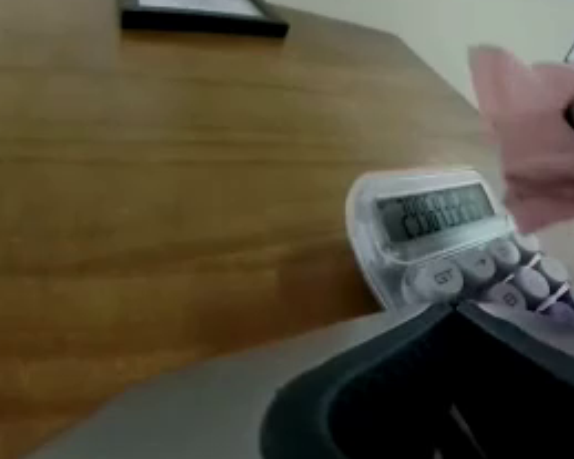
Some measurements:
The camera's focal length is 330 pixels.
Operator: ok so the spot at (x=302, y=136) and the spot at (x=180, y=21), which one is further away from the camera in this shot
Robot: The spot at (x=180, y=21)
Operator: Determine whether the spot at (x=548, y=213) or the spot at (x=247, y=125) is closer to the camera.
Robot: The spot at (x=548, y=213)
Operator: What is the direct line distance between the spot at (x=180, y=21) and the spot at (x=291, y=189) in inches?
Robot: Around 8.0 inches
Operator: Please tell me the depth of the spot at (x=291, y=189) as seen from the camera. (Unit: inches)
Robot: Around 7.3 inches
Operator: At what distance from the camera does the spot at (x=537, y=269) appear in inches?
Robot: Around 5.1 inches
Operator: how far away is the spot at (x=424, y=131) from the camera in this shot
(Unit: inches)
Robot: Around 10.2 inches
